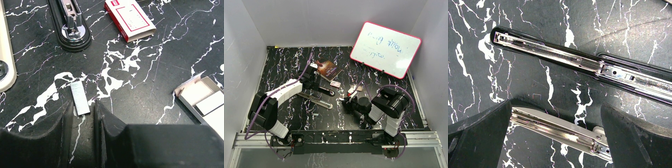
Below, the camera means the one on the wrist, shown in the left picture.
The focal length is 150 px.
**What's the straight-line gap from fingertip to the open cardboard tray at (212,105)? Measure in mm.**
127 millimeters

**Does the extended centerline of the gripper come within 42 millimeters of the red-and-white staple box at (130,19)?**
no

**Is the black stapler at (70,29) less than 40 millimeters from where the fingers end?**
no

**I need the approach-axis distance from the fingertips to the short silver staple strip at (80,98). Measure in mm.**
6 millimeters

